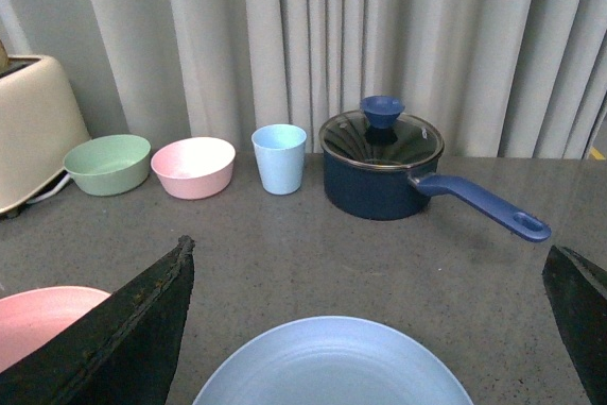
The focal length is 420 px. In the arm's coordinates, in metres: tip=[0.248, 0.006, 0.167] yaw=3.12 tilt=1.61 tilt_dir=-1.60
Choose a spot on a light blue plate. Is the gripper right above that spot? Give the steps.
Light blue plate: pixel (333, 370)
Where the gripper would land: below the picture
Gap right in the picture ≈ -0.014 m
Gap up in the picture ≈ 0.163 m
Picture right, in the arm's axes = (cos(yaw), sin(yaw)) = (cos(3.12), sin(3.12)) = (-1.000, 0.022)
Picture up, in the arm's axes = (-sin(yaw), cos(yaw)) = (-0.022, -1.000)
Move = gap right * picture right + gap up * picture up = -0.014 * (-1.000, 0.022) + 0.163 * (-0.022, -1.000) = (0.010, -0.163) m
Target = tip + move = (0.248, 0.006) + (0.010, -0.163) = (0.258, -0.157) m
Distance to move = sqrt(0.010^2 + (-0.163)^2) = 0.163 m
Lined up (within 0.02 m)? 0.163 >= 0.02, so no
